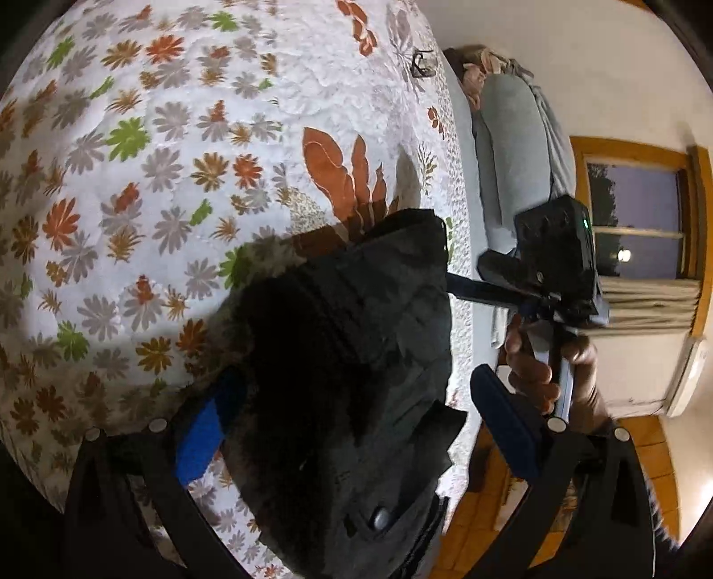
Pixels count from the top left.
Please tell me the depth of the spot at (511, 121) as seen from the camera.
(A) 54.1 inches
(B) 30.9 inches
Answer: B
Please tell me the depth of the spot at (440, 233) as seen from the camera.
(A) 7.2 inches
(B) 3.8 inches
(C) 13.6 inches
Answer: A
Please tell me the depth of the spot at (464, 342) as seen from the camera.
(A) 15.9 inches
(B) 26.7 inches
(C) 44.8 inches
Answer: B
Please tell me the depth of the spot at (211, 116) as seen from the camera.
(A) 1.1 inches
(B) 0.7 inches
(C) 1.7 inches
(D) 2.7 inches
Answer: D
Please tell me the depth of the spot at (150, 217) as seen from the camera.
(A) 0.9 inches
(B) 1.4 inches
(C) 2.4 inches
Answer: C
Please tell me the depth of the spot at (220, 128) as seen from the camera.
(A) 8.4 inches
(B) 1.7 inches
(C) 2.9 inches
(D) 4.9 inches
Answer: C
